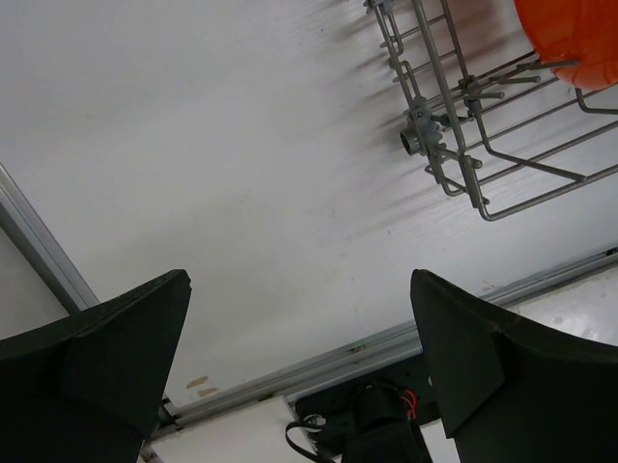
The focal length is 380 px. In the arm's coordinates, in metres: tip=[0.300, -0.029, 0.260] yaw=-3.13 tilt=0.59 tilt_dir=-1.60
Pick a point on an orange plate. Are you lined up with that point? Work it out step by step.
Orange plate: at (565, 29)
Where the gripper would land: (300, 181)
Offset right in the image ≈ 0.173 m
Offset up in the image ≈ 0.115 m
Image right, in the arm's axes = (cos(yaw), sin(yaw)) = (cos(-3.13), sin(-3.13)) = (-1.000, -0.012)
Image up, in the arm's axes = (-sin(yaw), cos(yaw)) = (0.012, -1.000)
Move = offset right * image right + offset up * image up = 0.173 * (-1.000, -0.012) + 0.115 * (0.012, -1.000) = (-0.172, -0.117) m
Target = tip + move = (0.300, -0.029) + (-0.172, -0.117) = (0.128, -0.146) m
Length of the move = sqrt((-0.172)^2 + (-0.117)^2) = 0.208 m
Lined up (within 0.02 m)? 0.208 >= 0.02, so no
